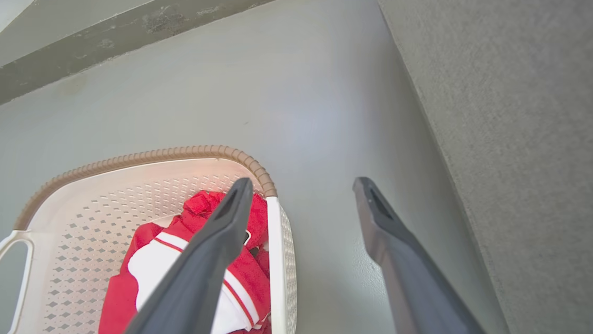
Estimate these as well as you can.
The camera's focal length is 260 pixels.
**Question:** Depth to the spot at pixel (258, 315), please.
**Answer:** 247 millimeters

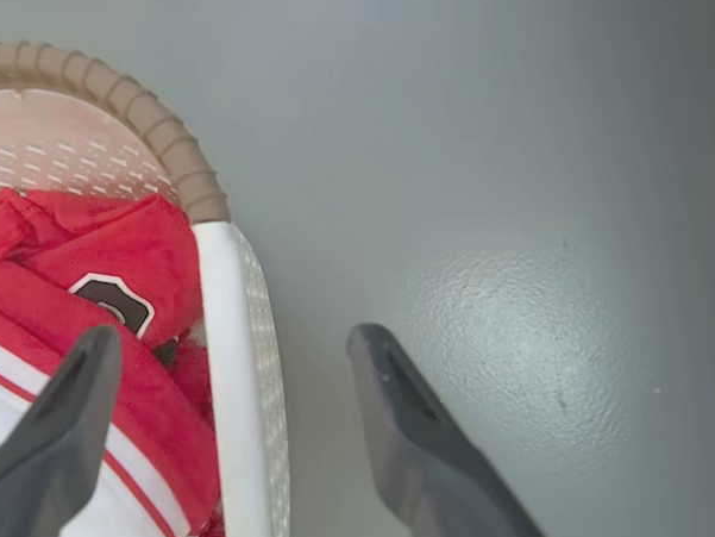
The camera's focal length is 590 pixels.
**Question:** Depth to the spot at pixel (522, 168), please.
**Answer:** 256 millimeters

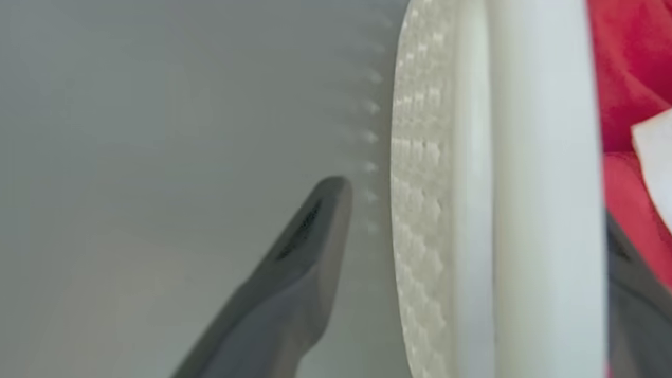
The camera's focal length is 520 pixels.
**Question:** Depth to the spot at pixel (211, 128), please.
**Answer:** 194 millimeters

